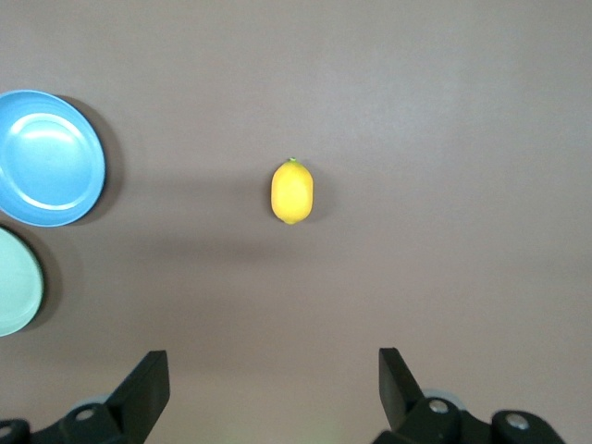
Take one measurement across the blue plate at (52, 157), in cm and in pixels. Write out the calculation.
Real size ≈ 19.2 cm
Edges: (52, 95), (52, 226)
Size in pixels = 226 - 95 = 131 px
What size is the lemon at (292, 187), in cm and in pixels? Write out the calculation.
Real size ≈ 9.5 cm
Edges: (292, 157), (292, 224)
Size in pixels = 224 - 157 = 67 px
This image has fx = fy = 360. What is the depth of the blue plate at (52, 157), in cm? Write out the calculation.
Depth = focal length · real size / size in pixels = 360 · 19.2 / 131 = 52.8 cm
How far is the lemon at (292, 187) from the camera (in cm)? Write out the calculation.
Depth = focal length · real size / size in pixels = 360 · 9.5 / 67 = 51.0 cm
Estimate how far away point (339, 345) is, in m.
0.590
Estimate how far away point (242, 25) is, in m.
0.492
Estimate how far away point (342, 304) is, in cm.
57.5
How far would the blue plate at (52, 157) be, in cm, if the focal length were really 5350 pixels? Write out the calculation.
Depth = focal length · real size / size in pixels = 5350 · 19.2 / 131 = 784.1 cm
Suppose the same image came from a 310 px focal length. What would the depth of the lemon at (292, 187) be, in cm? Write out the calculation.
Depth = focal length · real size / size in pixels = 310 · 9.5 / 67 = 44.0 cm
